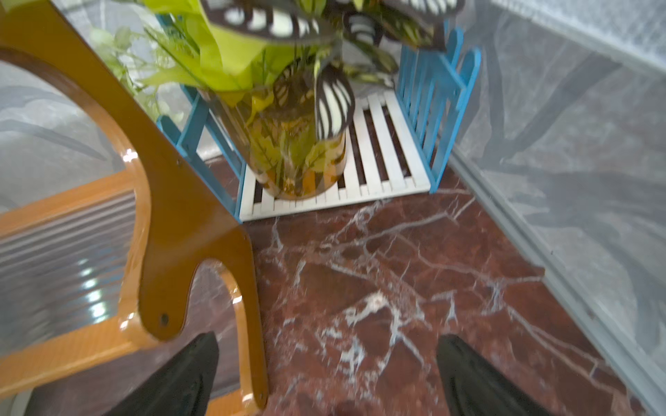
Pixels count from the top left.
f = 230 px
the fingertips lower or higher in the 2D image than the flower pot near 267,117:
lower
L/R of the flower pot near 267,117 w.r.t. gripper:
left
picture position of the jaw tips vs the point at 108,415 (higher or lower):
higher
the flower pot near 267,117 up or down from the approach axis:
up
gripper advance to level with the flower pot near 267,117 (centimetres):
18.9
